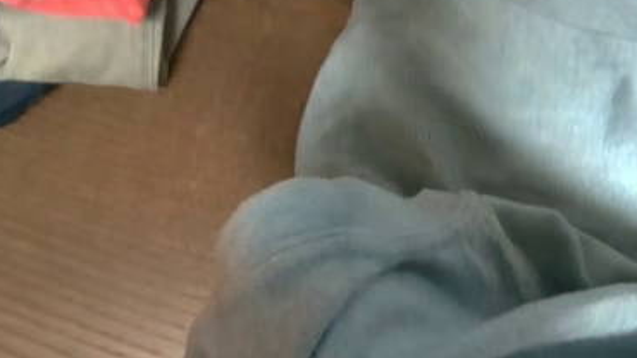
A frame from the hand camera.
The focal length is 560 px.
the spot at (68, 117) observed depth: 245 millimeters.
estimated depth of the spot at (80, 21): 207 millimeters.
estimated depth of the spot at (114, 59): 220 millimeters.
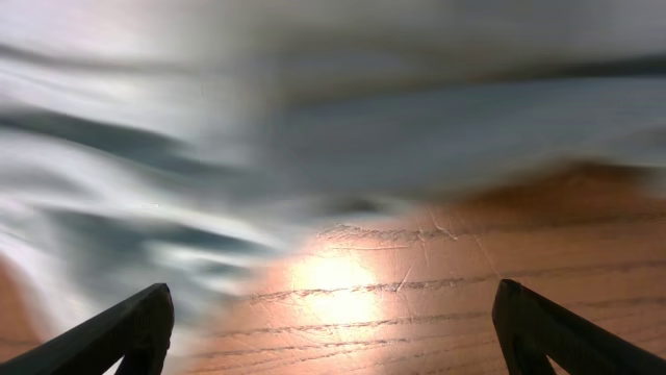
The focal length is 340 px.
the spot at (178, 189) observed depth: 151 millimeters.
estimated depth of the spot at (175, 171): 150 millimeters.
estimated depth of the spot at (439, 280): 142 millimeters.
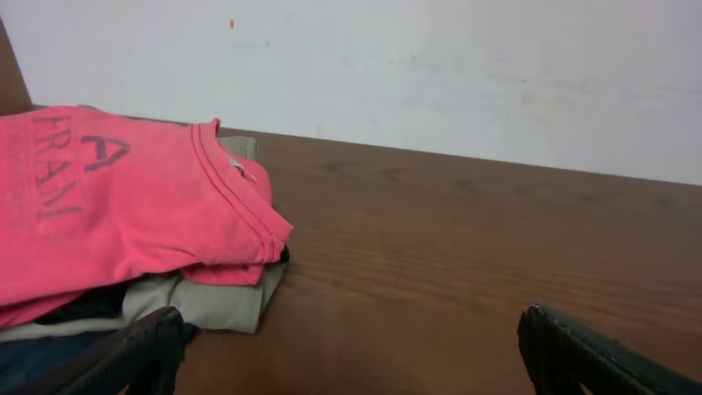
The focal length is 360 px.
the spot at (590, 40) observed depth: 517 millimeters.
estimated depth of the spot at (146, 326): 79 millimeters.
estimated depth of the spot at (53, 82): 587 millimeters.
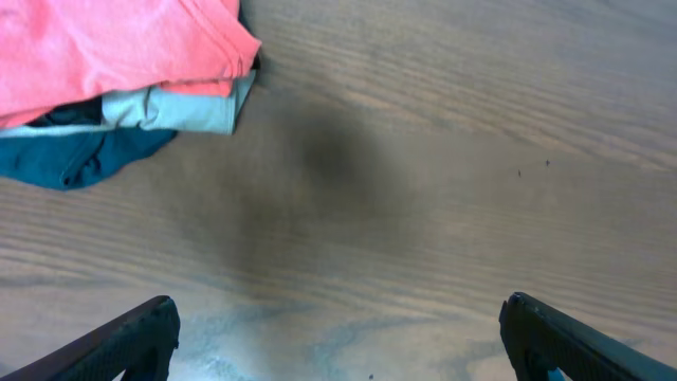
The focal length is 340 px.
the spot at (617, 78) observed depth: 412 millimeters.
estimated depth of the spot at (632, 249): 339 millimeters.
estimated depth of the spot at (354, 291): 278 millimeters.
